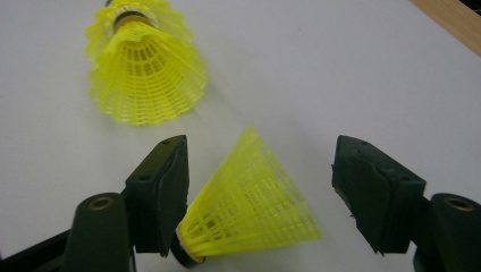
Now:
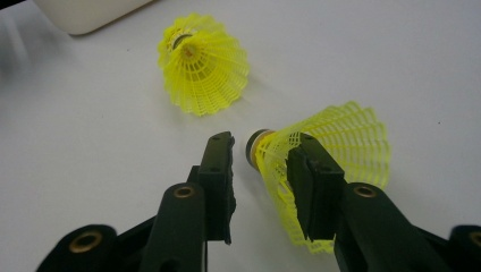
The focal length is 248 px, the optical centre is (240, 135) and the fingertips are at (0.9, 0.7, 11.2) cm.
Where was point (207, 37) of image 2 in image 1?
[161, 24]
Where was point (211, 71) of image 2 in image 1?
[161, 67]
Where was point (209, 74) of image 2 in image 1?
[158, 69]
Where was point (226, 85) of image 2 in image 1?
[176, 90]
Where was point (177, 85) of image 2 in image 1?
[113, 79]
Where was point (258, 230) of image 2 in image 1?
out of view
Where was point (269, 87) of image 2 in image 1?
[227, 100]
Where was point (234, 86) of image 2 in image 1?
[185, 94]
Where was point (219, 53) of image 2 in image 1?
[174, 49]
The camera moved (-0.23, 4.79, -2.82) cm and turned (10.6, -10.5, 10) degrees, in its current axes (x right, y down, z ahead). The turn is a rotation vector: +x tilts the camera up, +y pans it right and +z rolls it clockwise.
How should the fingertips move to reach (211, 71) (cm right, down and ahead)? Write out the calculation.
In image 1: (161, 67)
Lens distortion: small
With the camera's turn undone = (161, 67) rotated by (-10.6, 10.5, -10) degrees = (204, 126)
Disparity in y = 126 - 71 = 55 px
Pixels from centre = 126 - 135 = -9 px
Depth = (focal length * move down - pixels from centre * move ahead) / disparity = (248 * 4.79 - (-9) * (-2.82)) / 55 = (1187.92 - 25.38) / 55 = 1162.54 / 55 = 21.1 cm
Right of the camera = (x - centre x) * depth / focal length = (211 - 240) * 21.1 / 248 = -2.5 cm
Down from the camera = (y - centre y) * depth / focal length = (71 - 135) * 21.1 / 248 = -5.4 cm
Offset = (right, down, depth) - fingertips = (-2.5, -5.4, 21.1) - (0.9, 0.7, 11.2) = (-3.4, -6.1, 9.9) cm
Would the fingertips close on that exact spot? no
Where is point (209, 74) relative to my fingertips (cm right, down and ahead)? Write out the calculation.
In image 1: (158, 69)
Lens distortion: small
With the camera's turn undone = (158, 69) rotated by (-10.6, 10.5, -10) degrees = (202, 128)
Disparity in y = 128 - 74 = 54 px
Pixels from centre = 128 - 135 = -7 px
Depth = (focal length * move down - pixels from centre * move ahead) / disparity = (248 * 4.79 - (-7) * (-2.82)) / 54 = (1187.92 - 19.74) / 54 = 1168.18 / 54 = 21.6 cm
Right of the camera = (x - centre x) * depth / focal length = (209 - 240) * 21.6 / 248 = -2.7 cm
Down from the camera = (y - centre y) * depth / focal length = (74 - 135) * 21.6 / 248 = -5.3 cm
Offset = (right, down, depth) - fingertips = (-2.7, -5.3, 21.6) - (0.9, 0.7, 11.2) = (-3.6, -6.0, 10.4) cm
Would the fingertips close on that exact spot? no
